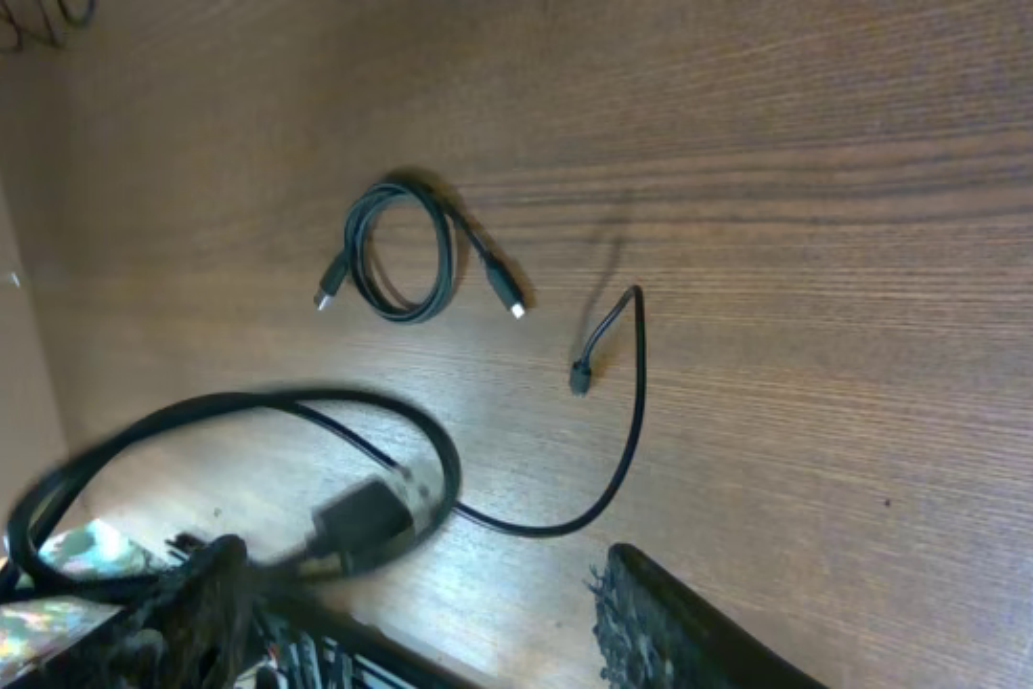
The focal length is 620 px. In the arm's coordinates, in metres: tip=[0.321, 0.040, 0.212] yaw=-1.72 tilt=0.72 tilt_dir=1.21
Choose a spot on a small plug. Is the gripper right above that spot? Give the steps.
Small plug: at (578, 379)
Going straight down, the gripper lands at: (782, 315)
Offset right in the picture ≈ -0.090 m
Offset up in the picture ≈ -0.049 m
Picture right, in the arm's axes = (cos(yaw), sin(yaw)) = (cos(-1.72), sin(-1.72)) = (-0.149, -0.989)
Picture up, in the arm's axes = (-sin(yaw), cos(yaw)) = (0.989, -0.149)
Move = offset right × picture right + offset up × picture up = -0.090 × (-0.149, -0.989) + (-0.049) × (0.989, -0.149) = (-0.035, 0.096) m
New position = tip + move = (0.321, 0.040) + (-0.035, 0.096) = (0.286, 0.136) m
Length of the move = √((-0.035)² + 0.096²) = 0.102 m
Lined up (within 0.02 m)? 0.102 ≥ 0.02, so no
